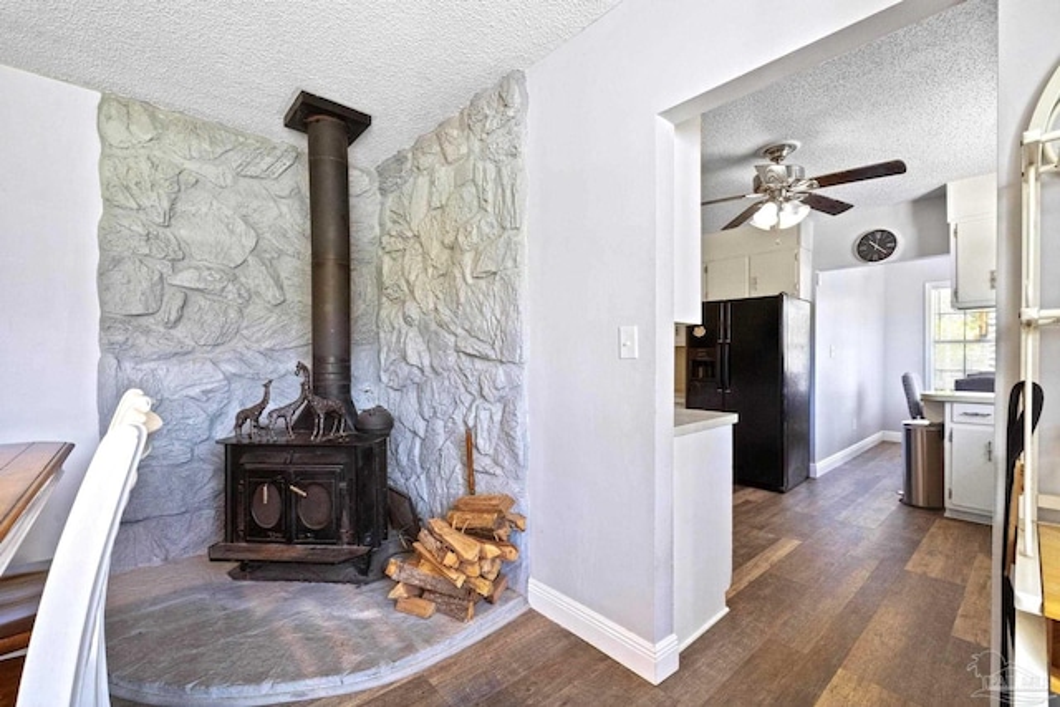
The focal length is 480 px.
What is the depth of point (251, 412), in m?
2.295
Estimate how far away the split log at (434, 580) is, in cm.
200.0
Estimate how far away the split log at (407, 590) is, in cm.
203.5
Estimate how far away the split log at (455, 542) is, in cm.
193.9
